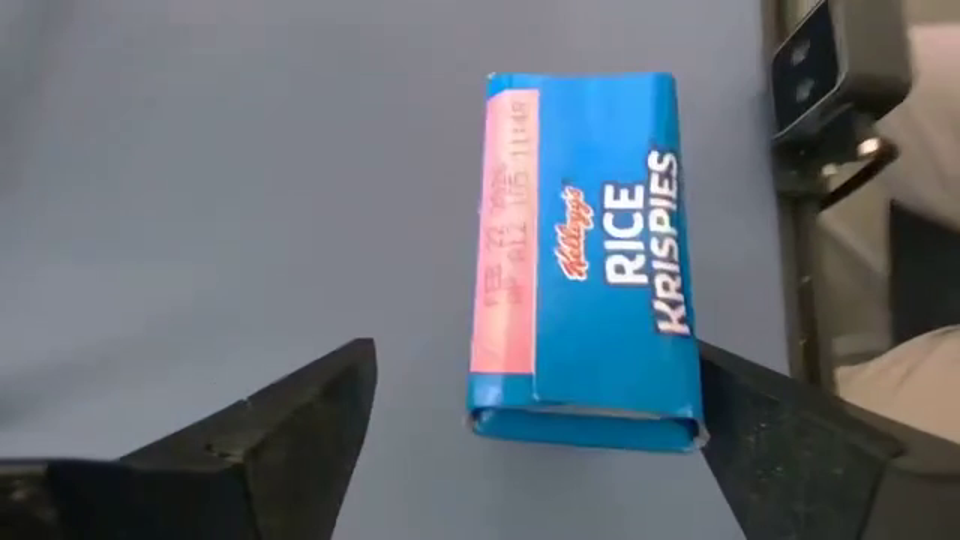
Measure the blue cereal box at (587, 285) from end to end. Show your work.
True size ≈ 6.5 cm
Edges: (587, 77), (587, 444)
Apparent size = 444 - 77 = 367 px
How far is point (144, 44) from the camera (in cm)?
25.3
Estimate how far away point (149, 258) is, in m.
0.22
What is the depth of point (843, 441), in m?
0.06
